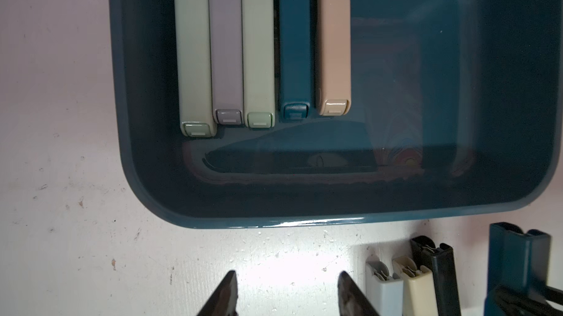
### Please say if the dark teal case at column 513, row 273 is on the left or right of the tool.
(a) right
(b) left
a

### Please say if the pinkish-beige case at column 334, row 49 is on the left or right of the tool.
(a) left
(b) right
b

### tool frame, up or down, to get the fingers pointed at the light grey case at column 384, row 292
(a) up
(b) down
b

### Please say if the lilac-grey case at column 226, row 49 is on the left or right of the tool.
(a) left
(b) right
a

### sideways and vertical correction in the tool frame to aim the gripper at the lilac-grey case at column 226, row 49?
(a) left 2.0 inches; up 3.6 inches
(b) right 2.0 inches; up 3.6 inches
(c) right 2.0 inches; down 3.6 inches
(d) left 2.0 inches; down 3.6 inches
a

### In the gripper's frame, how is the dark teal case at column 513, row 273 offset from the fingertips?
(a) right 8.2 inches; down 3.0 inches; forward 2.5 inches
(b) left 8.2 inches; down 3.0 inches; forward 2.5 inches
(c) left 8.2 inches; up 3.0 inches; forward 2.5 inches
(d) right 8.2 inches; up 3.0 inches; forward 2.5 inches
a

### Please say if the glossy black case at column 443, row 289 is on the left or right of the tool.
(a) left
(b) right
b

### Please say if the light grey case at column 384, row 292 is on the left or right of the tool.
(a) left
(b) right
b

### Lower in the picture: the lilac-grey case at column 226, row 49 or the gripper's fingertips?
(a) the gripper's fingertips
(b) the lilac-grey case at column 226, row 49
a

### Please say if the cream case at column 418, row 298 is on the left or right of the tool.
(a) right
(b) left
a

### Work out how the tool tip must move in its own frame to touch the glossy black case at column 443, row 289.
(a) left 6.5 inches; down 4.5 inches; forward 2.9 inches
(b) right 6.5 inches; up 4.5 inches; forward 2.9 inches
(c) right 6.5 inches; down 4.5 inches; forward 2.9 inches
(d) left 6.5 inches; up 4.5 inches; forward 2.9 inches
c

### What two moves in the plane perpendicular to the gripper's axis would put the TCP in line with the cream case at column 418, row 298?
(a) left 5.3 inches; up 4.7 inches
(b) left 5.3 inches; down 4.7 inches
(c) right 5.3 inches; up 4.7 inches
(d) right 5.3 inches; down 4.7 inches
d

